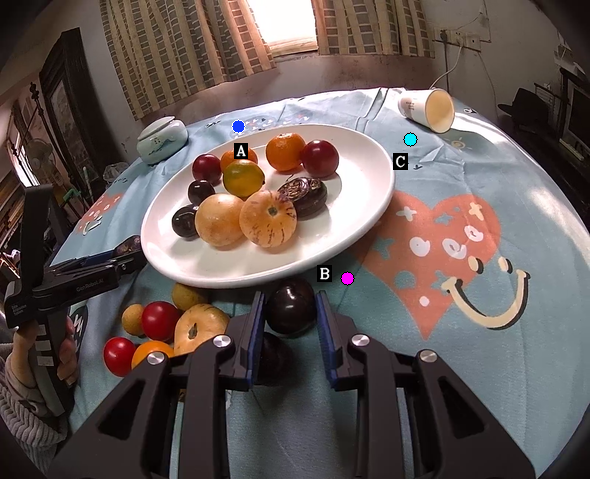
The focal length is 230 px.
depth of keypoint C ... 259 millimetres.
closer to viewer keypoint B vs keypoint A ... Keypoint B.
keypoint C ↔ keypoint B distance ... 234 millimetres.
